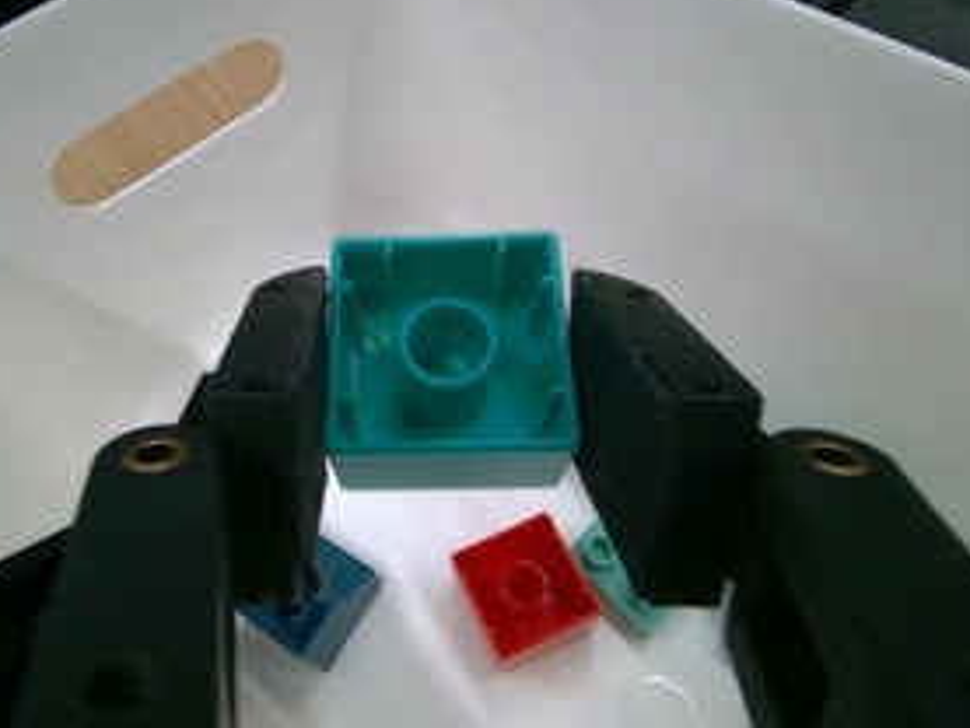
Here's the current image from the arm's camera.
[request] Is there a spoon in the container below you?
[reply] No, I can't see a spoon in there.
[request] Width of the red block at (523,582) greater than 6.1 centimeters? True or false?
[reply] False.
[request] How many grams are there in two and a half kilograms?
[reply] 2,500 grams
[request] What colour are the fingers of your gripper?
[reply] My gripper's fingers are black.
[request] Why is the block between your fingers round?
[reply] It's square, not round.
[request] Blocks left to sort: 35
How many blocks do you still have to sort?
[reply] I still have 35 blocks to sort.
